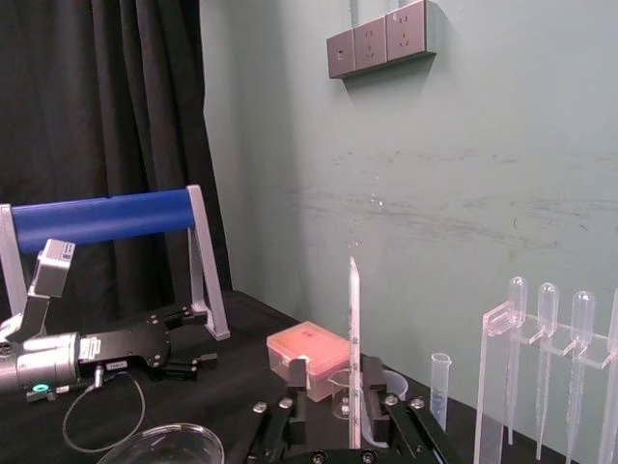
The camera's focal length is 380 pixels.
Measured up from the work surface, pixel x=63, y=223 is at 24 centimeters.
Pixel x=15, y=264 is 20 centimeters above the work surface.
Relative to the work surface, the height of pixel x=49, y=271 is 24 centimeters.
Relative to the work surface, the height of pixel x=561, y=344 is 18 centimeters.
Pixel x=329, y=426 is 0 centimeters above the work surface.
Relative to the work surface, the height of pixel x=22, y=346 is 15 centimeters.
